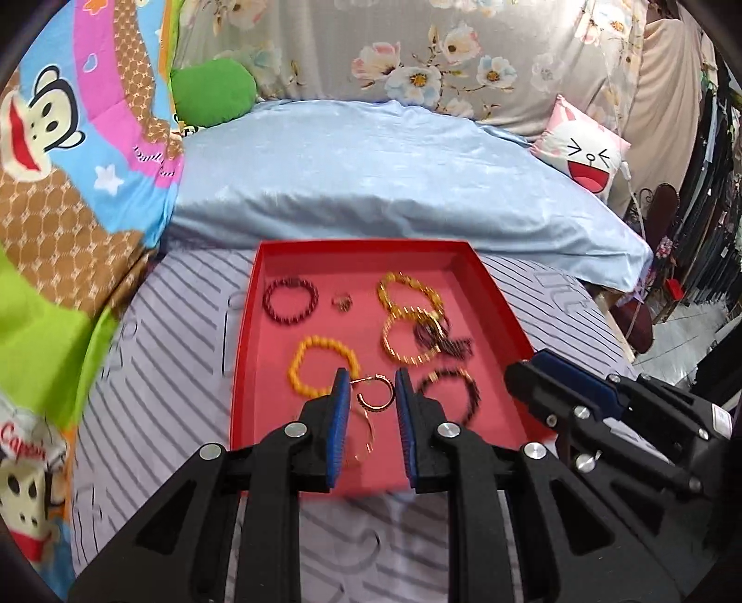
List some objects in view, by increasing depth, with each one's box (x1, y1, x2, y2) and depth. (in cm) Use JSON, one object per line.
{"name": "yellow beaded bracelet", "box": [288, 335, 361, 399], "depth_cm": 22.2}
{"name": "black beaded bracelet", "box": [417, 368, 481, 427], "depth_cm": 23.2}
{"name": "gold bracelet", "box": [381, 308, 445, 366], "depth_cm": 29.3}
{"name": "gold ring", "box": [331, 293, 352, 313], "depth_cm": 29.9}
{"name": "dark red beaded bracelet", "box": [262, 276, 319, 326], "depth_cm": 30.6}
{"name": "gold bracelet", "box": [377, 272, 444, 321], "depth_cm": 31.1}
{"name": "red tray", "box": [230, 240, 549, 495], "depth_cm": 32.7}
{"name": "light blue blanket", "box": [166, 101, 652, 291], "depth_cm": 45.5}
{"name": "green pillow", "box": [171, 58, 257, 127], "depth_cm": 63.8}
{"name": "white cartoon face pillow", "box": [531, 95, 630, 202], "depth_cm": 76.6}

